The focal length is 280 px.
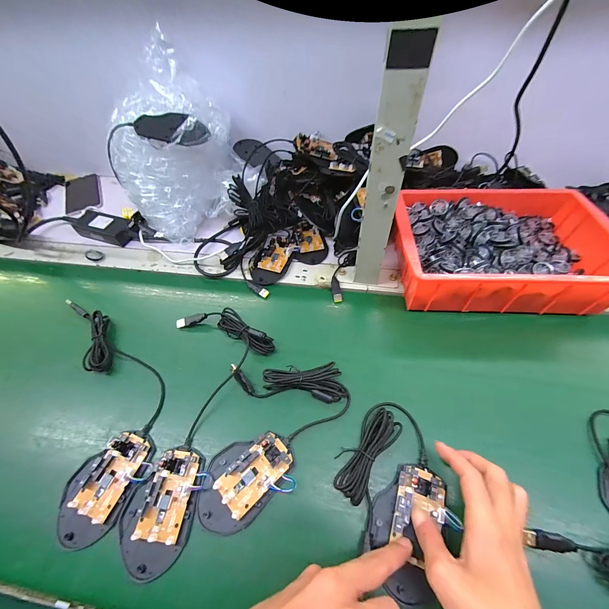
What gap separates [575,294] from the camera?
37.0cm

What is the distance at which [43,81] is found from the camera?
0.592 m

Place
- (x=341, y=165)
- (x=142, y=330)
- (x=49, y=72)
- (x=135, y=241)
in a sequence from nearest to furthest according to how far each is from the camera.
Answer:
1. (x=142, y=330)
2. (x=341, y=165)
3. (x=135, y=241)
4. (x=49, y=72)

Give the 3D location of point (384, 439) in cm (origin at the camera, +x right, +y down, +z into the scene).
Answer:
(8.9, 15.0, 30.9)

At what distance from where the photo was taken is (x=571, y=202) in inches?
17.63

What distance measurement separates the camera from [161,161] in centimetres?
45.5

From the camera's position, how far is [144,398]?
36.4 cm

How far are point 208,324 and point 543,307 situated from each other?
0.490 meters

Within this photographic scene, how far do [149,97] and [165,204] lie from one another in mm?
164

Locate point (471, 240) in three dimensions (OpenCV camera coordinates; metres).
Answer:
(0.248, -0.095, 0.414)

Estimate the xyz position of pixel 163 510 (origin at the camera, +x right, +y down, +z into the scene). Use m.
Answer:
(-0.147, 0.214, 0.290)

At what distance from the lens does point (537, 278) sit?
35.1 cm

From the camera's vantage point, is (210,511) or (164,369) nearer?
(210,511)

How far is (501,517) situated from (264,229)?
0.466m

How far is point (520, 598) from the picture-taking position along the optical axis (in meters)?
0.200

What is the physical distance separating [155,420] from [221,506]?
13.5 cm

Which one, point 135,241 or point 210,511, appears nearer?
point 210,511

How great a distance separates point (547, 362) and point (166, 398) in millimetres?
547

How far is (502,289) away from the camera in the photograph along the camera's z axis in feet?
1.231

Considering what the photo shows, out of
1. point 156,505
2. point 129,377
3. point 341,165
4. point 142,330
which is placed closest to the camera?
point 156,505

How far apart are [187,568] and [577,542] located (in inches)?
14.51

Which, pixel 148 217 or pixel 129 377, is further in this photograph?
pixel 148 217

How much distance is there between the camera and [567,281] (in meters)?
0.351
